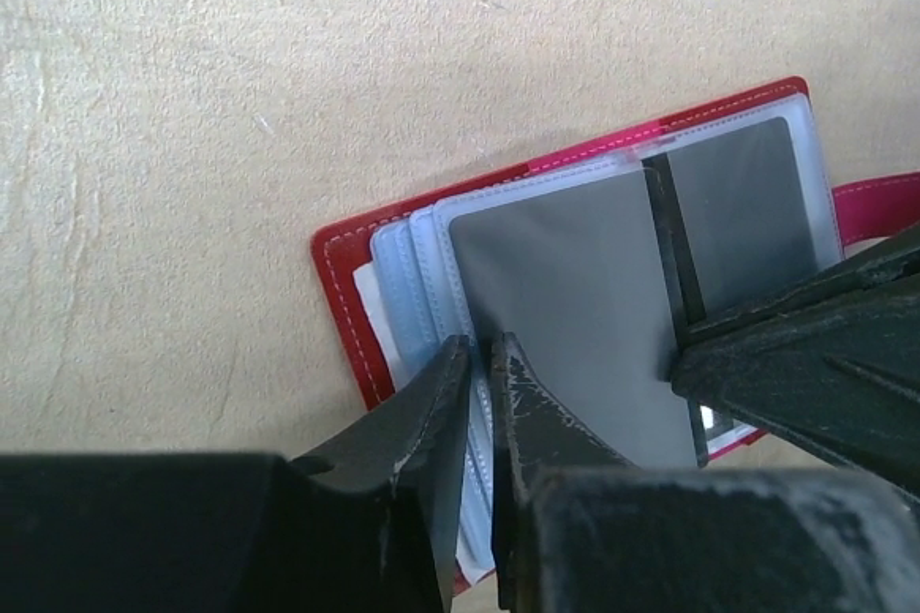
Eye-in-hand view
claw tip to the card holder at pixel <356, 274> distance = 34 mm
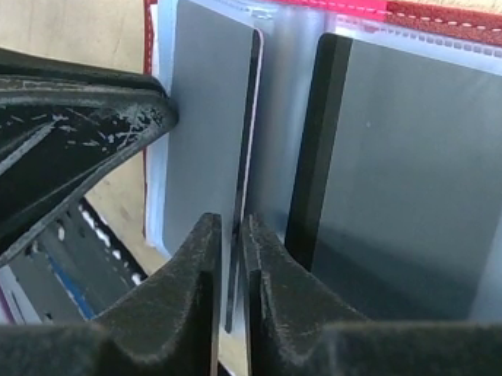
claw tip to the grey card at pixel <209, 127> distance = 33 mm
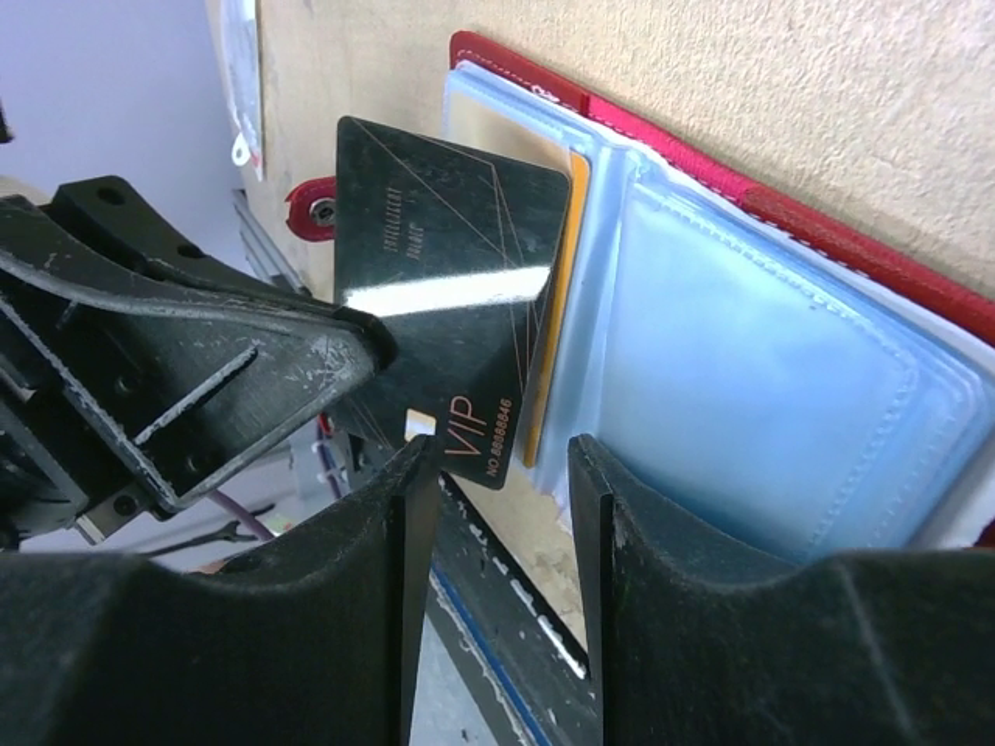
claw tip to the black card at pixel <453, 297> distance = 38 mm
